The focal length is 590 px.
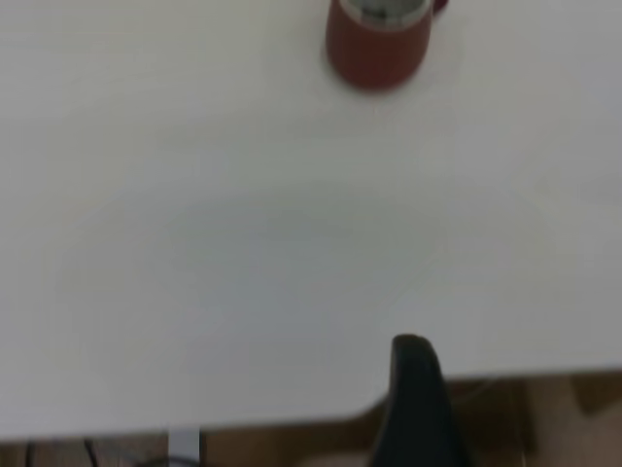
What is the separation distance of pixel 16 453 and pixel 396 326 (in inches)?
41.04

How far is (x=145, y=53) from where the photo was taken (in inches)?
21.70

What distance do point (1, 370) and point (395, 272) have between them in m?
0.311

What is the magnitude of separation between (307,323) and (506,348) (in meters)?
0.157

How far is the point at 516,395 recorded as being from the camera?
4.047 feet

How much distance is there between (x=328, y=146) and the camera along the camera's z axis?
0.526 metres

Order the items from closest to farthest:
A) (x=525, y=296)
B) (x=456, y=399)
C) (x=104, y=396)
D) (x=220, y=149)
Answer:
(x=104, y=396) → (x=525, y=296) → (x=220, y=149) → (x=456, y=399)

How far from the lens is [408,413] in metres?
0.094

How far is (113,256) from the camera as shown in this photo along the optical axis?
1.588 ft

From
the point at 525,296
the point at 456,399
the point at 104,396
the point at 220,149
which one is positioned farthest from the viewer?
the point at 456,399

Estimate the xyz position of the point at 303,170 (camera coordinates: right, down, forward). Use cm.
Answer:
(-1.2, -6.1, 51.6)

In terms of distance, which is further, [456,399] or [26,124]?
[456,399]

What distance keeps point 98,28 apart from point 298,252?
0.288 metres

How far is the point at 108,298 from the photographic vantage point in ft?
1.549

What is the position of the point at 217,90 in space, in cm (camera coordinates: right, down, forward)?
(-9.1, -13.6, 54.1)

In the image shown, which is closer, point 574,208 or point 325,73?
point 574,208

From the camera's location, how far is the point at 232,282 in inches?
18.89

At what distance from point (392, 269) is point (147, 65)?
290 mm

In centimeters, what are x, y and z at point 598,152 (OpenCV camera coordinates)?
(24.8, -7.8, 53.2)

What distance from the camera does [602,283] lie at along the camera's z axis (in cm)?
49.0

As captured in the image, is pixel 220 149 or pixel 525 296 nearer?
pixel 525 296

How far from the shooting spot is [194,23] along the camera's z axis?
1.853 feet

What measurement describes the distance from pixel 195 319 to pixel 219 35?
0.271 m
